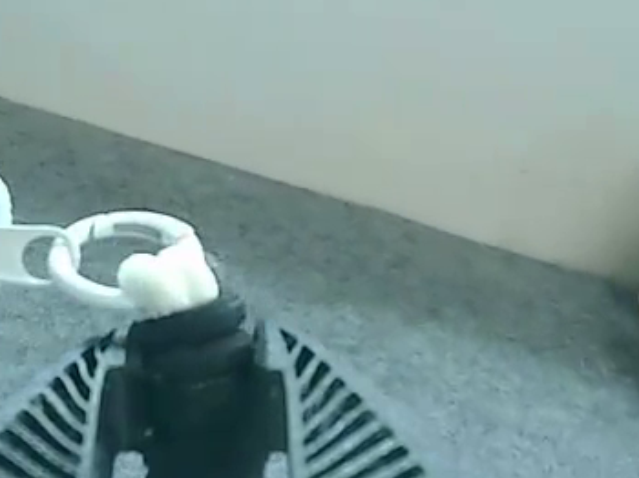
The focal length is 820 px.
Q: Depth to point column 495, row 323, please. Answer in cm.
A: 48.9 cm.
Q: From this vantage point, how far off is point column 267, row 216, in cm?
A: 48.8 cm.
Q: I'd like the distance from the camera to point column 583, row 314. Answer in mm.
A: 533 mm.
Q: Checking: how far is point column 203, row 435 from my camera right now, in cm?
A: 11.9 cm.
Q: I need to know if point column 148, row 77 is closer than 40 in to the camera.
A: Yep.
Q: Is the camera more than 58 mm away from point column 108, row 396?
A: Yep.
